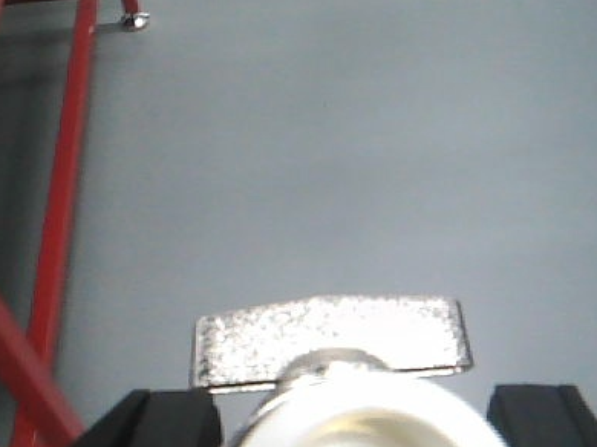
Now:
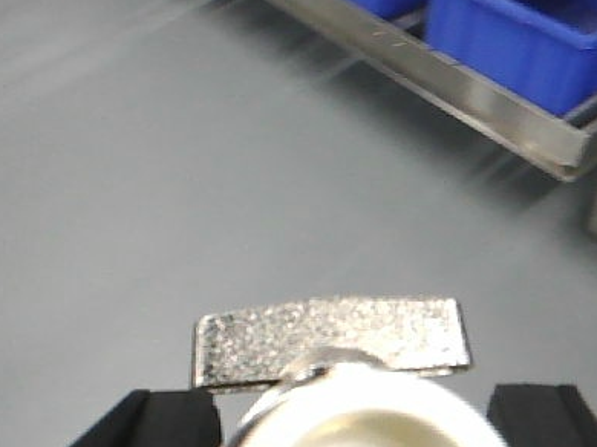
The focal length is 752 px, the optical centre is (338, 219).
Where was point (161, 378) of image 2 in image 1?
[163, 376]
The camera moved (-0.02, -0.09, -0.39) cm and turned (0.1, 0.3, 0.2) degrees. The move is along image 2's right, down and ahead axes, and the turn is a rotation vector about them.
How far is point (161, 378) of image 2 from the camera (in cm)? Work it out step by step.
In image 1: (163, 376)
Lens distortion: small
With the camera's turn undone = (163, 376) rotated by (-0.1, -0.3, -0.2) degrees = (159, 378)
Parallax in x = 159 − 161 = -2 px, too small to triangulate
Depth ≈ 135.4 cm
